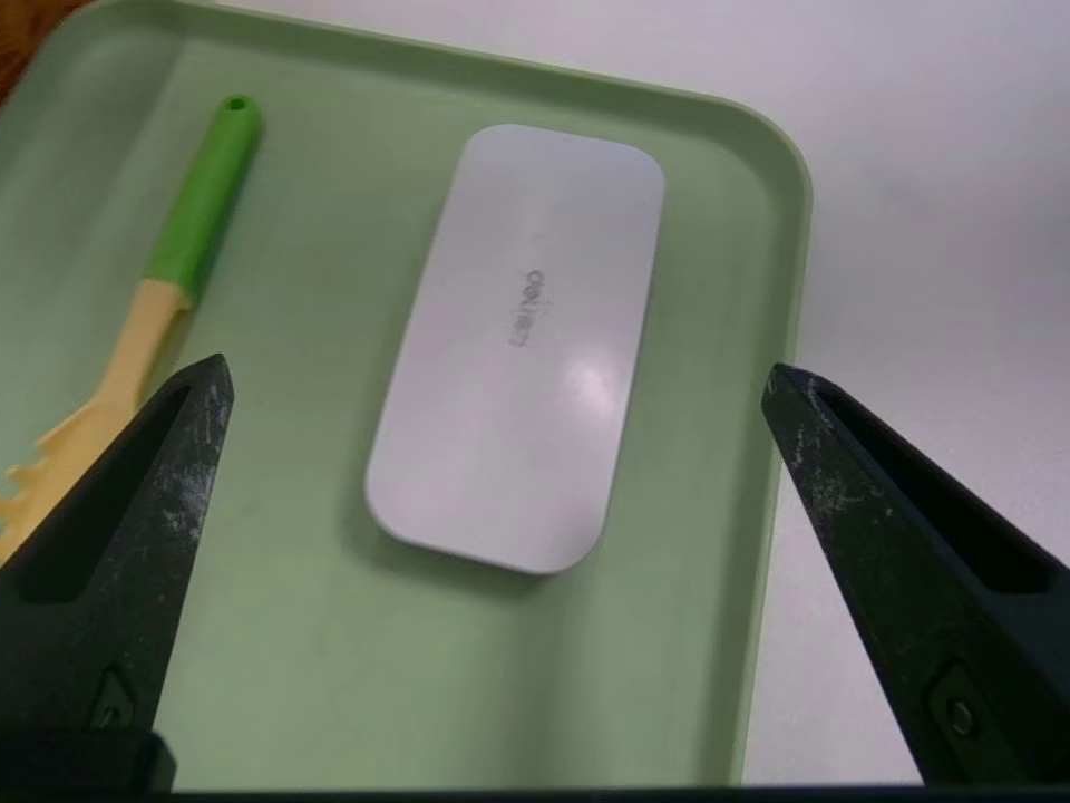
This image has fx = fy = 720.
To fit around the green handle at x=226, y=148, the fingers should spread 16 mm.
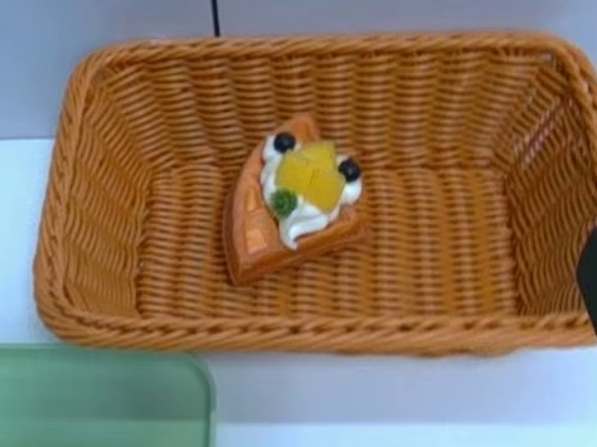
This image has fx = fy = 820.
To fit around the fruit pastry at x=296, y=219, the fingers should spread 79 mm.
